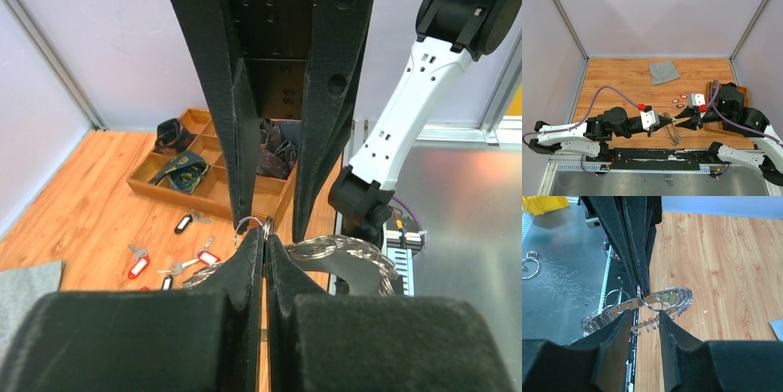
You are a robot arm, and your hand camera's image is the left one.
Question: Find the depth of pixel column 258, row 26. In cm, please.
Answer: 13.2cm

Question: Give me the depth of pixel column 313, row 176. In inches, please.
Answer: 6.0in

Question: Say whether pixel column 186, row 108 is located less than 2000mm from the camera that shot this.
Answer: Yes

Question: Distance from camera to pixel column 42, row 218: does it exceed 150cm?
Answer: No

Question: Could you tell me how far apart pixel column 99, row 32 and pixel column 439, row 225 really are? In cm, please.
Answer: 82.4cm

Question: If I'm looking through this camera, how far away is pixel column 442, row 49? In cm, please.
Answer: 37.7cm

